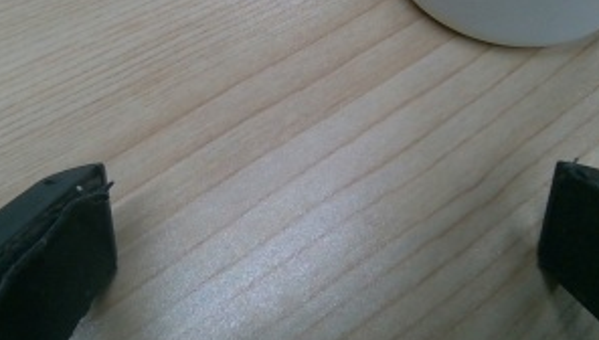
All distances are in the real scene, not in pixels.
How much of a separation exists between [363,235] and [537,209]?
42mm

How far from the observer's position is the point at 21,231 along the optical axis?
62 millimetres

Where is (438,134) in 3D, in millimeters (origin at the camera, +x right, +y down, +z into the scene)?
(35, -9, 113)

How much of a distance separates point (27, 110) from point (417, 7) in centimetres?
11.4

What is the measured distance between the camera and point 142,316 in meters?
0.09

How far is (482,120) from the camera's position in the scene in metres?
0.12

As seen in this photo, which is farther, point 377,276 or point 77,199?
point 377,276

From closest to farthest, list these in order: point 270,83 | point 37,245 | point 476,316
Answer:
point 37,245, point 476,316, point 270,83

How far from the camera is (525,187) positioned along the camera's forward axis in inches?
4.24

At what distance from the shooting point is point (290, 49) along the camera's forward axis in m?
0.12

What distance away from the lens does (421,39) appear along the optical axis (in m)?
0.12

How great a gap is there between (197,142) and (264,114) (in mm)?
19

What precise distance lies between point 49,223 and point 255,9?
0.286ft

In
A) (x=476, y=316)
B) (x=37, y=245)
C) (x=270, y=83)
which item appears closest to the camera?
(x=37, y=245)

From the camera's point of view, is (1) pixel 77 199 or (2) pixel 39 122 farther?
(2) pixel 39 122

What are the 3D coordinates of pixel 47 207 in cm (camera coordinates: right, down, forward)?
(-3.9, 0.6, 6.7)

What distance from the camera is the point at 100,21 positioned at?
0.12 m

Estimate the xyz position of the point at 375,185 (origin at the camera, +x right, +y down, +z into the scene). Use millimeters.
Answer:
(18, 4, 107)

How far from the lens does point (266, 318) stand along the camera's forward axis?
94 millimetres

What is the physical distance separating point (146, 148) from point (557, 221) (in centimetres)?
9.1

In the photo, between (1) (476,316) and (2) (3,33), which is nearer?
(1) (476,316)

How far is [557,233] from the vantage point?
84 mm

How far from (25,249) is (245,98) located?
0.07 metres
